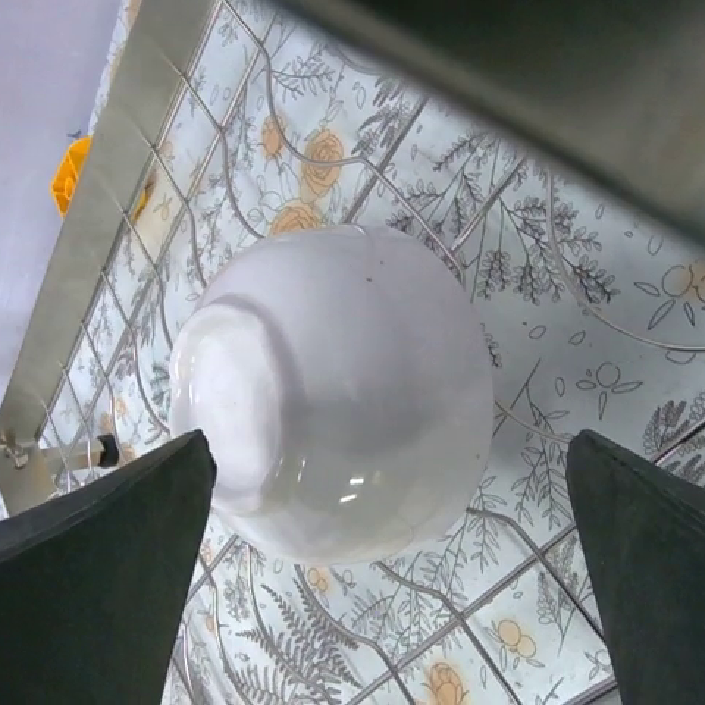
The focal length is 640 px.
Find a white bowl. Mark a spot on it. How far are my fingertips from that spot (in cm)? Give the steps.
Where the fingertips would meet: at (388, 438), depth ≈ 14.9 cm
White bowl: at (332, 388), depth ≈ 16.0 cm
Ahead = object depth − fingertip depth = 16.0 − 14.9 = 1.1 cm
Right of the fingertips ≈ -1.4 cm
Down from the fingertips ≈ -1.1 cm
Total distance = √(ahead² + right² + down²) = √(1.1² + (-1.4)² + (-1.1)²) = 2.1 cm
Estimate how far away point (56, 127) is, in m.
0.441
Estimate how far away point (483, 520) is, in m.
0.244
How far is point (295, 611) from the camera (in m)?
0.322
